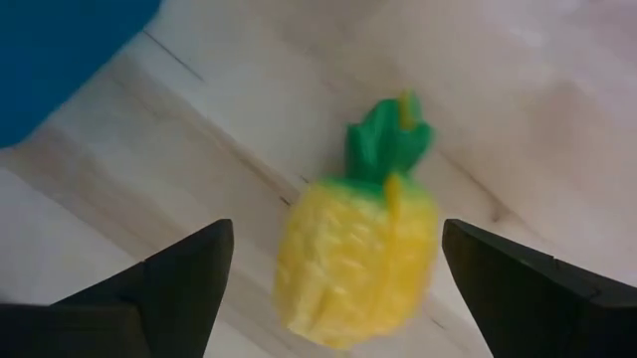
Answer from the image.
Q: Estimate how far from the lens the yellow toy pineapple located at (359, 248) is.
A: 91 millimeters.
